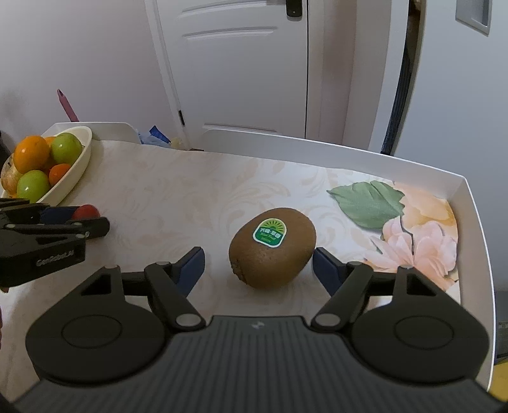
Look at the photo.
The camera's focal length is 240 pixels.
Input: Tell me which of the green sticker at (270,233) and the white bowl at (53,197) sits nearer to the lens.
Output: green sticker
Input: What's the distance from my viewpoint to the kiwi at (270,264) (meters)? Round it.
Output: 0.13
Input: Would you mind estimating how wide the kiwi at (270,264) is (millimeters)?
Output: 61
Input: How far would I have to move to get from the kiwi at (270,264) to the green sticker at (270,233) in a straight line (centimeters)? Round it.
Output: 2
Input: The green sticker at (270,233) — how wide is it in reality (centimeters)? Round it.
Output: 2
